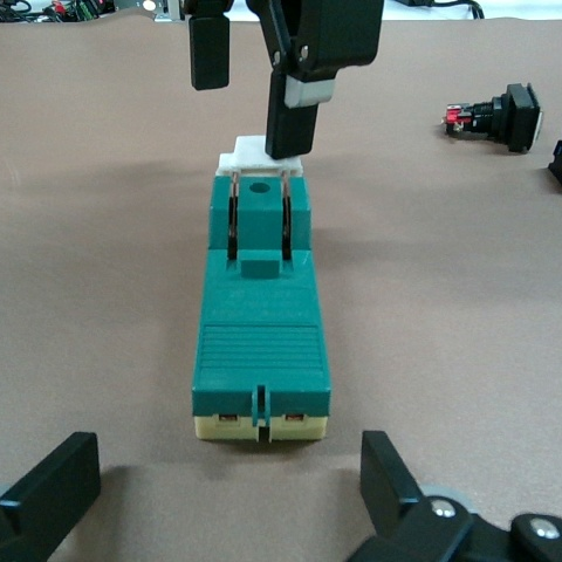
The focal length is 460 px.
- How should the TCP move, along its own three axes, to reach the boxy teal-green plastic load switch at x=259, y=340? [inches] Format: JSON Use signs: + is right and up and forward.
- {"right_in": 0.4, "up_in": 1.8, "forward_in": -0.3}
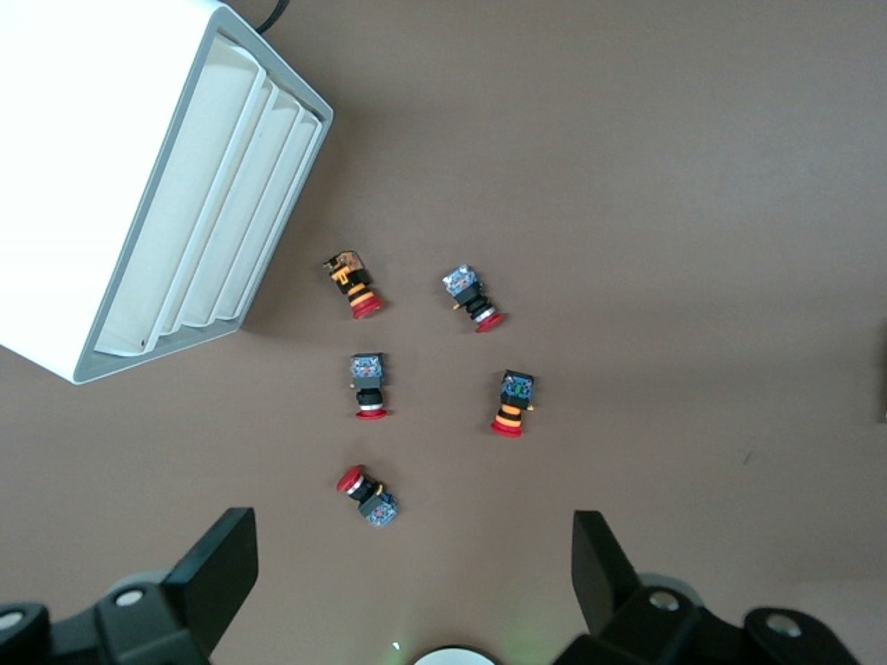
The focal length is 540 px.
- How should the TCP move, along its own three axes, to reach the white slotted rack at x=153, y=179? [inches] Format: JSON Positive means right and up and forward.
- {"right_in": -7.3, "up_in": 5.9, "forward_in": 8.0}
